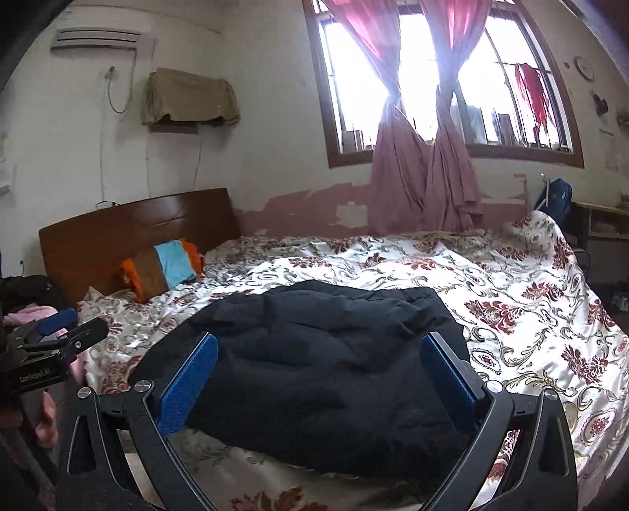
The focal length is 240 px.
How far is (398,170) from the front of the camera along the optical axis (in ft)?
4.04

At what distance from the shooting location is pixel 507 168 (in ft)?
3.23

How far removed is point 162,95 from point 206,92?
42.4 centimetres

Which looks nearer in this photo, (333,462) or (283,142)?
(333,462)

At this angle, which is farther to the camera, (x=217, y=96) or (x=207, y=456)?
(x=217, y=96)

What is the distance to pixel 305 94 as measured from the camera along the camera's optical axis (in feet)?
4.48

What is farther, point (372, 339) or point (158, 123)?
point (158, 123)

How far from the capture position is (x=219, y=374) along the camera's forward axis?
266 millimetres

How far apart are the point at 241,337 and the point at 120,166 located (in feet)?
4.84

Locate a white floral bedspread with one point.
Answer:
(531,315)

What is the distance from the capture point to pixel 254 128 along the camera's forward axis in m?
1.60

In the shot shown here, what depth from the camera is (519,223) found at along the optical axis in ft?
2.95

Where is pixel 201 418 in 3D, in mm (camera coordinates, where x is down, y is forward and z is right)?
(198, 242, -149)

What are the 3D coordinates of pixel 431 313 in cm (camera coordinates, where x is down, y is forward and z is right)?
(7.0, 32.4, 16.9)

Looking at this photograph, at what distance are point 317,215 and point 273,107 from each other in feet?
2.94

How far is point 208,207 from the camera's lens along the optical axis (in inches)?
63.64

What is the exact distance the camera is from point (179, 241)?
1.29 m

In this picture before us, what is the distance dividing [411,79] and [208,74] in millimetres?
1596
